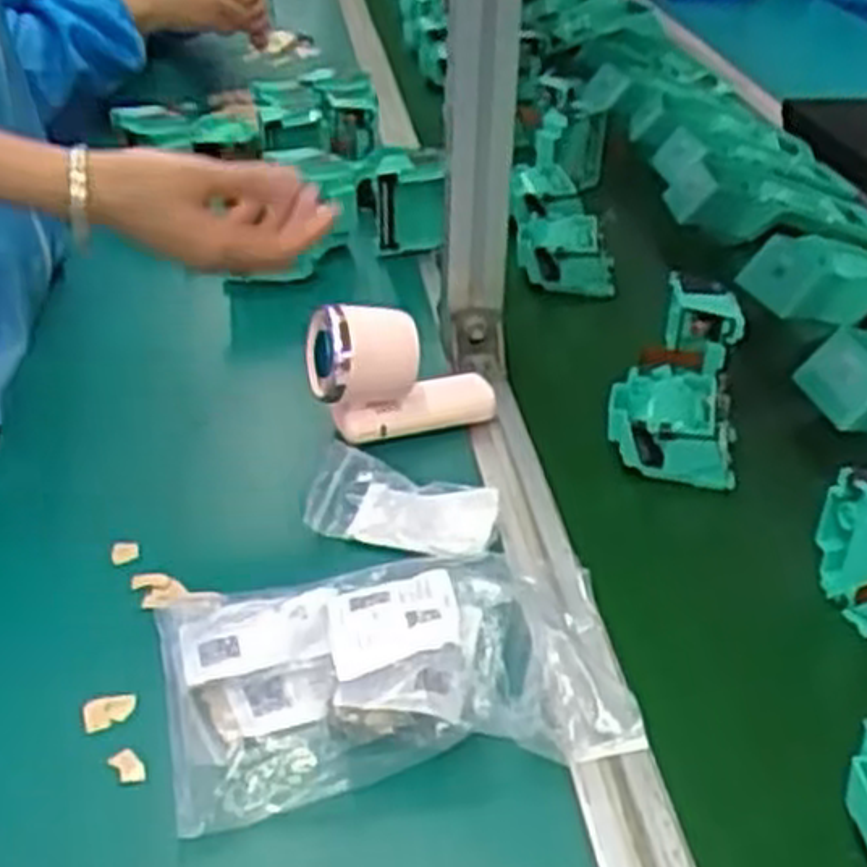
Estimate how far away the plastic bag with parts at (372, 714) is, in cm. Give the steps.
Opposite edges: (169, 723), (603, 635)
True span ≈ 20.6 cm
Apparent span = √((603 - 169)² + (723 - 635)²) = 443 px
Focal length ≈ 1210 px
Distance = focal length × true span / apparent span = 1210 × 20.6 / 443 = 56.3 cm
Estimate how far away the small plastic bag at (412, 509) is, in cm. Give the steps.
Opposite edges: (311, 483), (494, 538)
True span ≈ 10.9 cm
Apparent span = √((494 - 311)² + (538 - 483)²) = 191 px
Distance = focal length × true span / apparent span = 1210 × 10.9 / 191 = 69.1 cm
